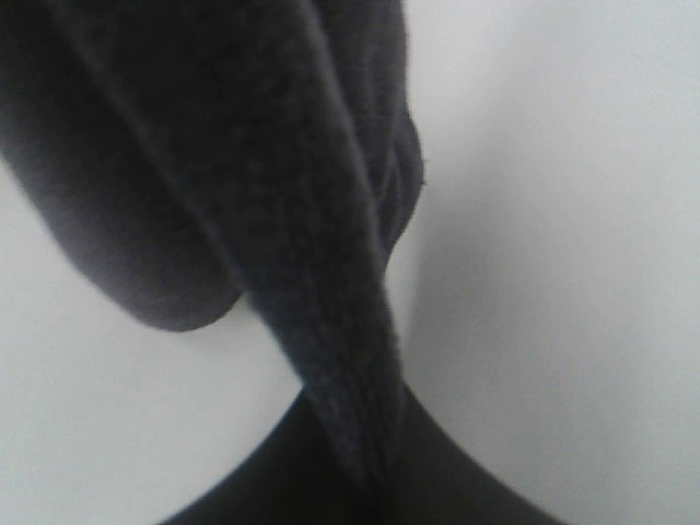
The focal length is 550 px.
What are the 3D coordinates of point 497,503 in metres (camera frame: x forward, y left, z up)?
(0.064, -0.017, -0.030)

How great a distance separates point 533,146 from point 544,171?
0.046 ft

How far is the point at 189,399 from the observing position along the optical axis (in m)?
0.202

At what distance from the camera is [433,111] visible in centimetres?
26.2

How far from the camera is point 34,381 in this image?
8.05 inches

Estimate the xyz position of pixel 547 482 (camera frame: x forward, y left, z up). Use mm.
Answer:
(191, -68, -83)

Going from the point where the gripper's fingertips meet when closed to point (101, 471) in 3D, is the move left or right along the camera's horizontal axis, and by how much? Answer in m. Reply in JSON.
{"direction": "left", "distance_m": 0.087}

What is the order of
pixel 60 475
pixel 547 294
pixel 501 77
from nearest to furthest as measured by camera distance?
pixel 60 475
pixel 547 294
pixel 501 77

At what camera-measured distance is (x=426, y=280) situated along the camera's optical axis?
22.3 centimetres

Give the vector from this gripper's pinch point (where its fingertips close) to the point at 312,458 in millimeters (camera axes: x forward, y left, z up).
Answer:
(-45, 5, 2)

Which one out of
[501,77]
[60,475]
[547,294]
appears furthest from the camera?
[501,77]

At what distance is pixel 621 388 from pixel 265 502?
18.1 cm

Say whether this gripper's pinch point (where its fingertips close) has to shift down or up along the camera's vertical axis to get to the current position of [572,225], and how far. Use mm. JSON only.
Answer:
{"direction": "up", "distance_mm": 39}

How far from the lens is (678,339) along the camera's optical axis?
0.214m

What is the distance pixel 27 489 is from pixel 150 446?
0.042m

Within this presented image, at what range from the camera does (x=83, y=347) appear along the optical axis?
21.0cm

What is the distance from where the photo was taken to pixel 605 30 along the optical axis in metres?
0.285

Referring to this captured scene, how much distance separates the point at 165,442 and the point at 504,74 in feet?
0.729

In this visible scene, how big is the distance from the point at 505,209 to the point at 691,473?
0.117m

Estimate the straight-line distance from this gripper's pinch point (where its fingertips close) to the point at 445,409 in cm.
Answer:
9.3

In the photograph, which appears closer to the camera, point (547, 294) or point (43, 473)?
point (43, 473)

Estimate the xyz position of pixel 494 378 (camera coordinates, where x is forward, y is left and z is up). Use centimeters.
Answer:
(20.6, -5.4, -5.1)

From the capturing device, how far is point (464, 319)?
21.6cm

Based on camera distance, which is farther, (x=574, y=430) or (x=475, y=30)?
(x=475, y=30)

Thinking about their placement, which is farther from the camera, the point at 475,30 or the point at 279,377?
the point at 475,30

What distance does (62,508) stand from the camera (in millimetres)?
186

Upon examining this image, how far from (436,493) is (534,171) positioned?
0.204 m
